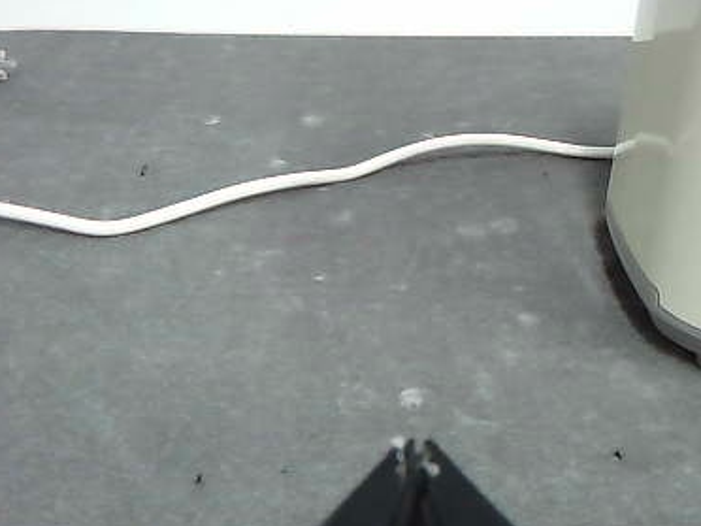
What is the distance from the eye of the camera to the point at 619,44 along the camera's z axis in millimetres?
706

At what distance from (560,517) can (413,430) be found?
63mm

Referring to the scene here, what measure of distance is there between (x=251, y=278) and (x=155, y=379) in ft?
0.261

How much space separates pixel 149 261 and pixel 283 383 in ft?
0.386

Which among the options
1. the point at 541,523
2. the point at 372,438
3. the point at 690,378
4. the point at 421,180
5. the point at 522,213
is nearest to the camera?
the point at 541,523

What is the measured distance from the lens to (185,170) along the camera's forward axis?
0.504 metres

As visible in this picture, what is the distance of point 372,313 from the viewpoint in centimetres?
37.5

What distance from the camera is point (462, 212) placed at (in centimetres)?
45.5

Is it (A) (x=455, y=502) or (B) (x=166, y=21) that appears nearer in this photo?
(A) (x=455, y=502)

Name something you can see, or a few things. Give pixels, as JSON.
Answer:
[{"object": "white cord", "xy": [185, 210]}]

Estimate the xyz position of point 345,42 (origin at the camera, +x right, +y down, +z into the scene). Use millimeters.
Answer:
(-3, -182, 716)

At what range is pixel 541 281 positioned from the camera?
0.395 m

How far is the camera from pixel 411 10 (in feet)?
2.420

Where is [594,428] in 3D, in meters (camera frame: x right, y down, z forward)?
(0.089, 0.061, 0.306)

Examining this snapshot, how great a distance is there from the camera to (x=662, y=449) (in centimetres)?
29.6

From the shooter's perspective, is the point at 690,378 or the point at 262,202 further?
the point at 262,202

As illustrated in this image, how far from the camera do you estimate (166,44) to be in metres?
0.712

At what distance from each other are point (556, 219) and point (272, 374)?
189 mm
